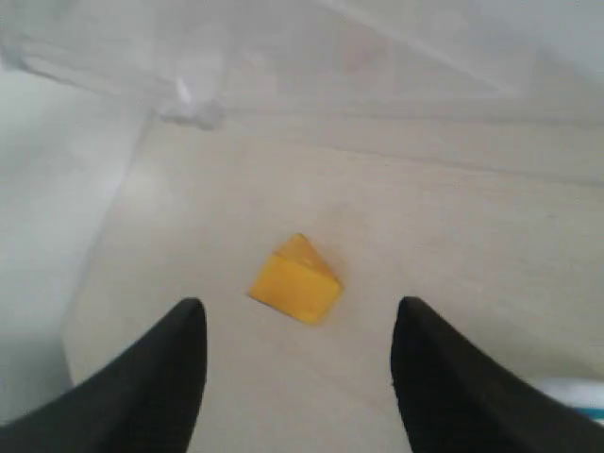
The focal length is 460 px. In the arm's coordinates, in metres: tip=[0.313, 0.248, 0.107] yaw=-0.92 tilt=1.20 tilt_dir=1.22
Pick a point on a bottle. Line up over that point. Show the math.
Bottle: at (578, 392)
Spot straight below the gripper: (539, 388)
Gap right in the picture ≈ 0.014 m
Gap up in the picture ≈ -0.003 m
Picture right, in the arm's axes = (cos(yaw), sin(yaw)) = (cos(-0.92), sin(-0.92)) = (0.606, -0.796)
Picture up, in the arm's axes = (-sin(yaw), cos(yaw)) = (0.796, 0.606)
Move = gap right · picture right + gap up · picture up = 0.014 · (0.606, -0.796) + (-0.003) · (0.796, 0.606) = (0.006, -0.013) m
New position = tip + move = (0.313, 0.248) + (0.006, -0.013) = (0.319, 0.235) m
Distance to move = √(0.006² + (-0.013)²) = 0.014 m
Lined up already (within 0.02 m)? 0.014 < 0.02, so yes
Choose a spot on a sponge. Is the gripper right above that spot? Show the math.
Sponge: at (295, 281)
Spot straight below the gripper: (539, 388)
Gap right in the picture ≈ -0.115 m
Gap up in the picture ≈ 0.073 m
Picture right, in the arm's axes = (cos(yaw), sin(yaw)) = (cos(-0.92), sin(-0.92)) = (0.606, -0.796)
Picture up, in the arm's axes = (-sin(yaw), cos(yaw)) = (0.796, 0.606)
Move = gap right · picture right + gap up · picture up = -0.115 · (0.606, -0.796) + 0.073 · (0.796, 0.606) = (-0.012, 0.136) m
New position = tip + move = (0.313, 0.248) + (-0.012, 0.136) = (0.301, 0.384) m
Distance to move = √((-0.012)² + 0.136²) = 0.137 m
Lined up (within 0.02 m)? 0.137 ≥ 0.02, so no
